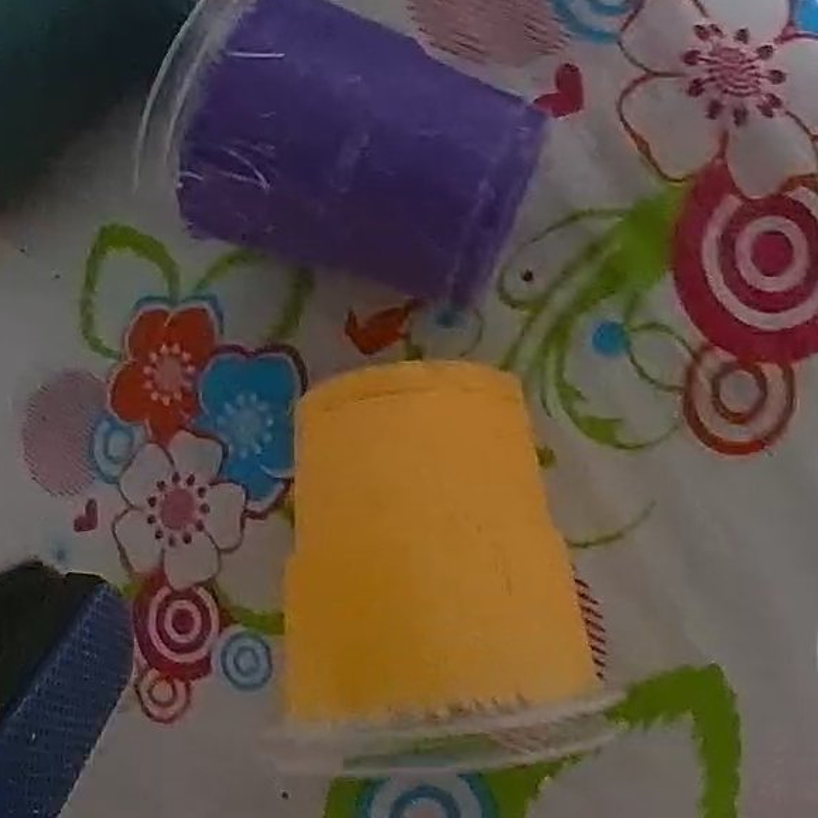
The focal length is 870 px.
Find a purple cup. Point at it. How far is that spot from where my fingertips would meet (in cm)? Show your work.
Where the fingertips would meet: pixel (480, 582), depth: about 12.9 cm
Purple cup: pixel (318, 137), depth: about 17.8 cm
Forward = object depth - fingertip depth = 17.8 - 12.9 = 4.9 cm
Right of the fingertips: about -3.3 cm
Down from the fingertips: about -8.0 cm
Total distance = sqrt(forward^2 + right^2 + down^2) = sqrt(4.9^2 + (-3.3)^2 + (-8.0)^2) = 9.9 cm
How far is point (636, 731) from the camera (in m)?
0.20
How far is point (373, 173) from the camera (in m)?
0.18
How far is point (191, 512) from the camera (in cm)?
22.9
